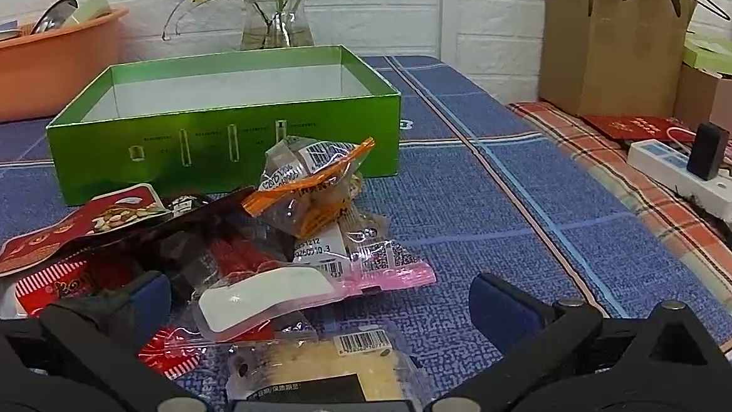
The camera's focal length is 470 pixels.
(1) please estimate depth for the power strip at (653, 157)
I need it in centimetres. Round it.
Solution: ~51 cm.
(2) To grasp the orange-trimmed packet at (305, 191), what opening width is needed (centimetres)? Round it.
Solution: ~5 cm.
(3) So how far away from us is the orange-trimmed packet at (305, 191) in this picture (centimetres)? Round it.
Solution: ~22 cm.
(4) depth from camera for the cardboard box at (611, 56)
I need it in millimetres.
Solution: ~669 mm.
